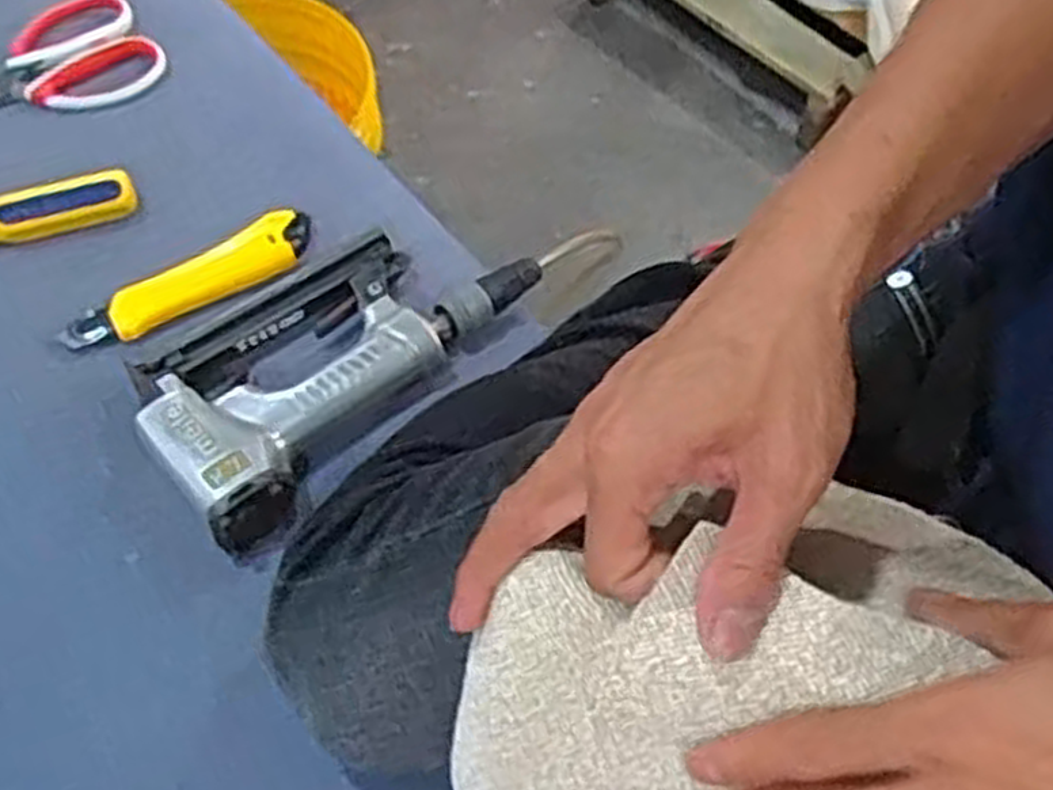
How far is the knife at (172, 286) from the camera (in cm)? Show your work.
Opposite edges: (65, 348), (309, 220)
Real size across the view ≈ 17.0 cm
Size in the image = √((309 - 65)² + (348 - 220)²) = 276 px
Focal length ≈ 1040 px
Distance from the camera = focal length × real size / size in the image = 1040 × 17.0 / 276 = 64.1 cm
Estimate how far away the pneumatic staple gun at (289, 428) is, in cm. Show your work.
Opposite edges: (230, 558), (541, 261)
Real size across the view ≈ 25.1 cm
Size in the image = √((541 - 230)² + (558 - 261)²) = 430 px
Distance from the camera = focal length × real size / size in the image = 1040 × 25.1 / 430 = 60.7 cm
